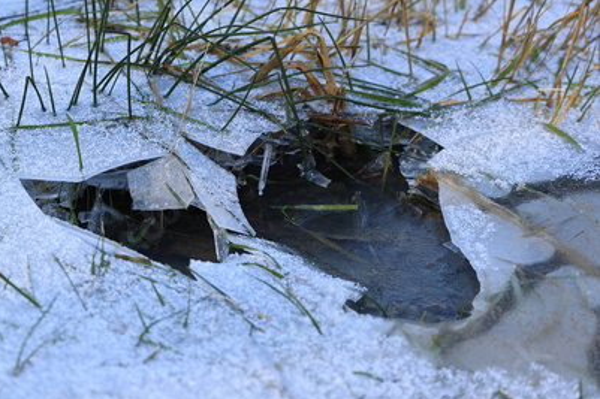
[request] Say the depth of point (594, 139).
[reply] 1.41 m
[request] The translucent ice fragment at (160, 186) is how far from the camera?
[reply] 1.29 m
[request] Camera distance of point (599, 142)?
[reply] 1.41 m
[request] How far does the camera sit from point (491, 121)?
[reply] 1.44 m
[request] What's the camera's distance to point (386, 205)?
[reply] 1.39 m
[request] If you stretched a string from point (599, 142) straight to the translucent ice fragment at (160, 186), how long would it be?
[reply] 0.53 m
